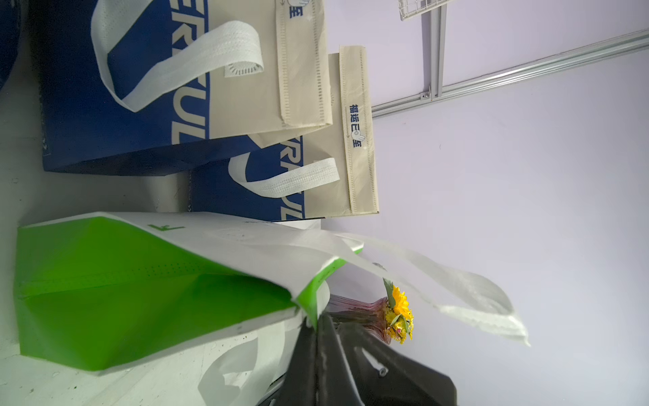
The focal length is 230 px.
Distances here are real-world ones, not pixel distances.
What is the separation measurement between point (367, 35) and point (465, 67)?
309 mm

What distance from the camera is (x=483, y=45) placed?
58.2cm

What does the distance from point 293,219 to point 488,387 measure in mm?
689

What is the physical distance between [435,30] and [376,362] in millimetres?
631

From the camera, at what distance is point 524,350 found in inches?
21.88

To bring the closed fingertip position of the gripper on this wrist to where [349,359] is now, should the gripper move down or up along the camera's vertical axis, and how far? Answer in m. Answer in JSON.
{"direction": "down", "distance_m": 0.052}

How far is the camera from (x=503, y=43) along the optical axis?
57.6cm

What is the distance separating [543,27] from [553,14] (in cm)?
2.8

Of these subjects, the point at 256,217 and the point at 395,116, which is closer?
the point at 256,217

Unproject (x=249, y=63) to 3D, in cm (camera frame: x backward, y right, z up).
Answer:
(-16.4, -5.0, 9.2)

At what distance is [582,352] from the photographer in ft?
1.69

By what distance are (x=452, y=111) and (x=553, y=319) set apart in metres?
0.57

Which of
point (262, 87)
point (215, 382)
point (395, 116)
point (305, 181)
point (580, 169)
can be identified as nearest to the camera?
point (262, 87)

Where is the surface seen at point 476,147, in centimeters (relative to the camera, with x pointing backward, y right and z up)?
(-67.6, 46.7, 14.8)

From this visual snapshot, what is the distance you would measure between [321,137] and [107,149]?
0.663ft

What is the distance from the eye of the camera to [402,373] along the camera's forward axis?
0.14 m

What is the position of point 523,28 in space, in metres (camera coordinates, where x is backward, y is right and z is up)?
(-0.541, 0.485, 0.382)

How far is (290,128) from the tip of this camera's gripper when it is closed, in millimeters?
117

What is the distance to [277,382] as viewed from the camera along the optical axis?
50.3 centimetres

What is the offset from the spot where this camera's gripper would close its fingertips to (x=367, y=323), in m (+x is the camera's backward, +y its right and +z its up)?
(-0.451, 0.117, -0.226)

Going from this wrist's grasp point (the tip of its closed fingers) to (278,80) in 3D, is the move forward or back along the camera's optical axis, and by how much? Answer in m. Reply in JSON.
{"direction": "forward", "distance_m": 0.064}

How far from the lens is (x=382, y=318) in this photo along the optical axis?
1.731 feet

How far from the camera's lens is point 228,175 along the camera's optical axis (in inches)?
11.59

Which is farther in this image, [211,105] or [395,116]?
[395,116]

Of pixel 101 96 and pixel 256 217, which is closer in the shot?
pixel 101 96

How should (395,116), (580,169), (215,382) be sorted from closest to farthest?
(215,382)
(580,169)
(395,116)

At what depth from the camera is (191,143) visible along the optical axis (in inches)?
6.71
